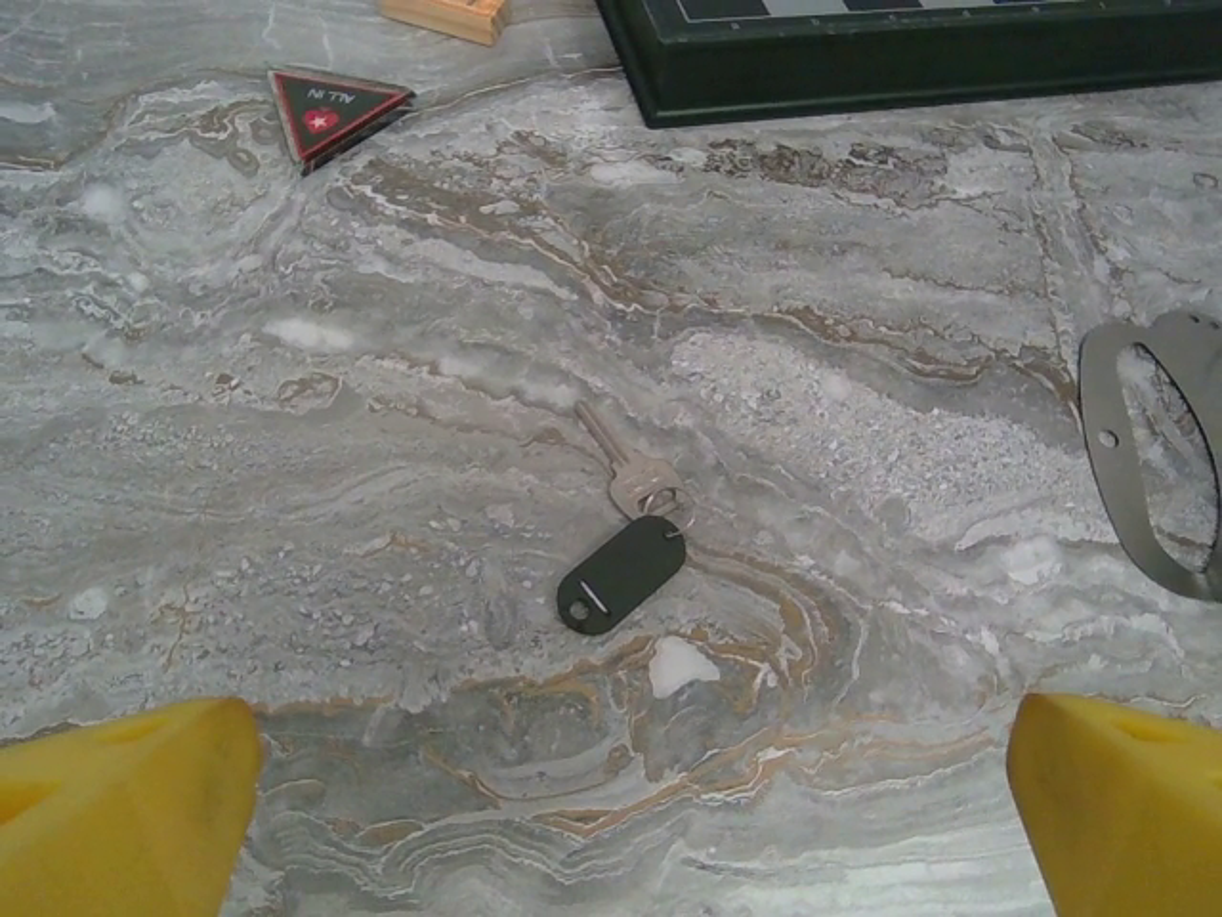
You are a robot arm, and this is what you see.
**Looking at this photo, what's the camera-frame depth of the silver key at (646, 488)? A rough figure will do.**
I'd say 26 centimetres.

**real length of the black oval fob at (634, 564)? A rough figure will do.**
About 5 centimetres.

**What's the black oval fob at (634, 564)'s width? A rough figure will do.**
Around 2 centimetres, I'd say.

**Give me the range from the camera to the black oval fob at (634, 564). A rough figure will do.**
Around 24 centimetres.

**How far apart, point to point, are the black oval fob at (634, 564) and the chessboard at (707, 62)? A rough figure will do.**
I get 23 centimetres.

